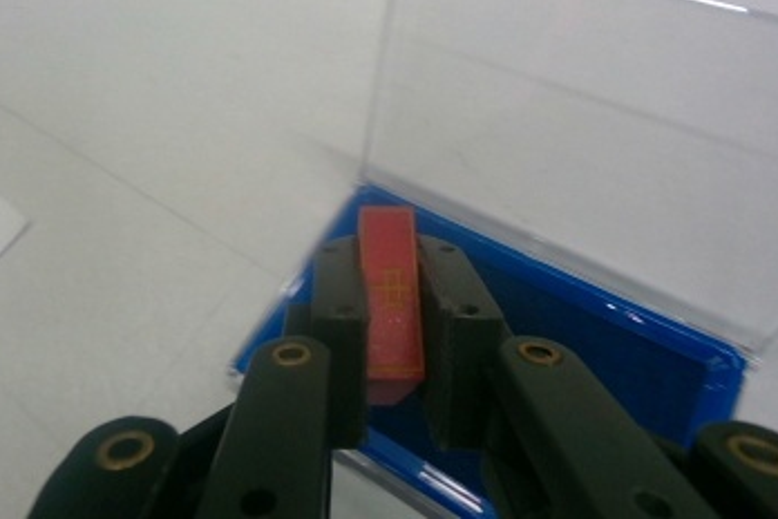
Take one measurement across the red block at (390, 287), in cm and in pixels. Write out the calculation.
True size ≈ 4.0 cm
Endpoints: (385, 207), (397, 399)
Apparent size = √((397 - 385)² + (399 - 207)²) = 192 px
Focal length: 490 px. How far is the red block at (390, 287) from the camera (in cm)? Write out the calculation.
Distance from the camera = focal length · true size / apparent size = 490 · 4.0 / 192 = 10.2 cm
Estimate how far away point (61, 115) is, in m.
0.245
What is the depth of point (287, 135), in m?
0.222
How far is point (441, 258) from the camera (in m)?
0.095
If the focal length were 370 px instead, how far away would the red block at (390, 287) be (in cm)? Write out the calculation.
Distance from the camera = focal length · true size / apparent size = 370 · 4.0 / 192 = 7.7 cm
